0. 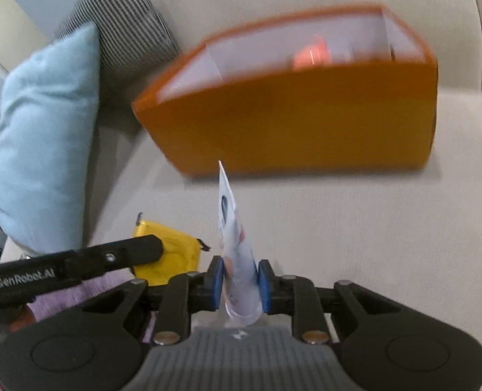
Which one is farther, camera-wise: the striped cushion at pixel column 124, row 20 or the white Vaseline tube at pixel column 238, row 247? the striped cushion
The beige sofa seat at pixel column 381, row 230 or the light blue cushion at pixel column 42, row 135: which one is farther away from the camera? the light blue cushion
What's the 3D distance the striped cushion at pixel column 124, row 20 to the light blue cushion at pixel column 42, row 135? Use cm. 23.9 cm
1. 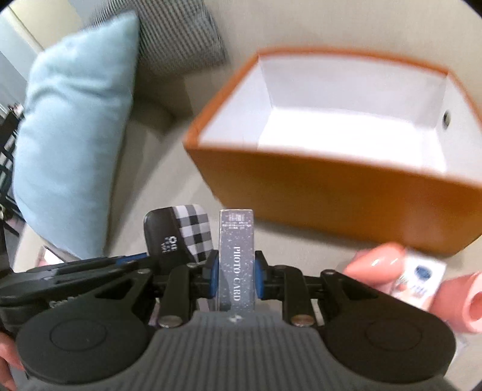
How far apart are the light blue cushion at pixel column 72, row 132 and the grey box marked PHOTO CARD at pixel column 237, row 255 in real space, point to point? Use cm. 39.7 cm
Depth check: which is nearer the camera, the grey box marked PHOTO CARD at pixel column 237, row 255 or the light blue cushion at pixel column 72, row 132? the grey box marked PHOTO CARD
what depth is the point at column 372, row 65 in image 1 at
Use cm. 24.8 cm
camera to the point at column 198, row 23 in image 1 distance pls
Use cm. 29.9 cm
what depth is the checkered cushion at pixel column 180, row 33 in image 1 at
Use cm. 30.6 cm
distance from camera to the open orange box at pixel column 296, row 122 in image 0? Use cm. 21.8 cm
